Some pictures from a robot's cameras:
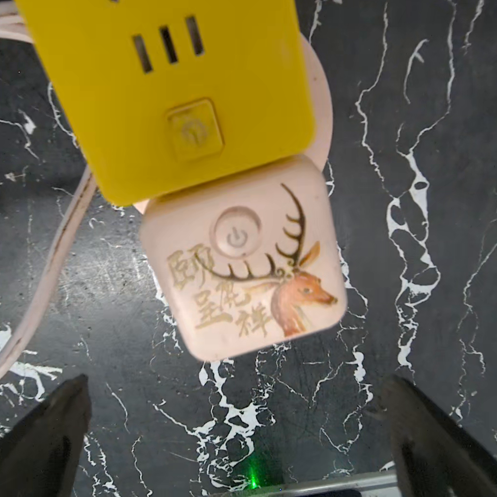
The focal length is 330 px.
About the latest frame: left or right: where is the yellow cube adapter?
left
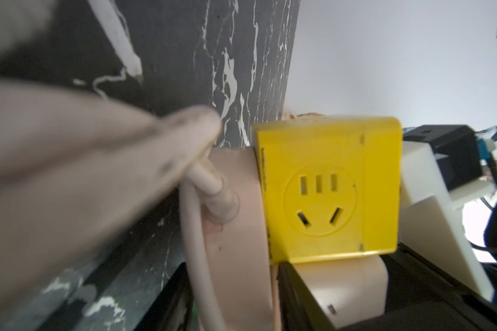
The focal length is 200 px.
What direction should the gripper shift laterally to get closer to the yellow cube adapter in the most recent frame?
right
